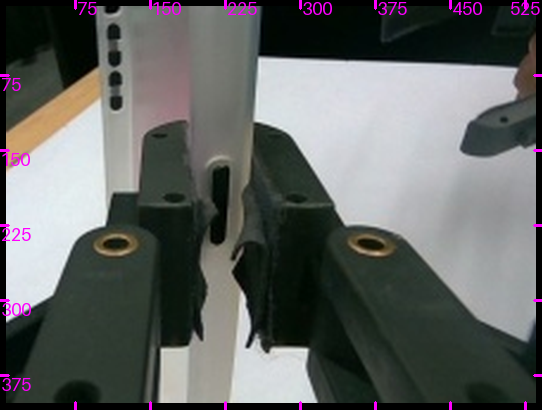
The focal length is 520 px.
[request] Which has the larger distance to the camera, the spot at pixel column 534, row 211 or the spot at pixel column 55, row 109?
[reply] The spot at pixel column 55, row 109.
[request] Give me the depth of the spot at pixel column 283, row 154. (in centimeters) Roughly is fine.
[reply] About 10 centimeters.
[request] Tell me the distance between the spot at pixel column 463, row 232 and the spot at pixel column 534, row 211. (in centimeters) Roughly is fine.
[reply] About 5 centimeters.
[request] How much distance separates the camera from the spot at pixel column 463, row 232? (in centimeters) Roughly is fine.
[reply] About 37 centimeters.
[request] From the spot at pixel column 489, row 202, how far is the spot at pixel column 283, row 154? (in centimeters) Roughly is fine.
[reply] About 33 centimeters.
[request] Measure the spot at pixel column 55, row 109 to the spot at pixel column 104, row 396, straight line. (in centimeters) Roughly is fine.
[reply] About 63 centimeters.
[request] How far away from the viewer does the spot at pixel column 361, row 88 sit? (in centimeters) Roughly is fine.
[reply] About 54 centimeters.
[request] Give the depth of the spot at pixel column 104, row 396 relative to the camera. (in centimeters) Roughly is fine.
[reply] About 5 centimeters.
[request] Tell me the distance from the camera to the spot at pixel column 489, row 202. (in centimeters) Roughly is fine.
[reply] About 40 centimeters.
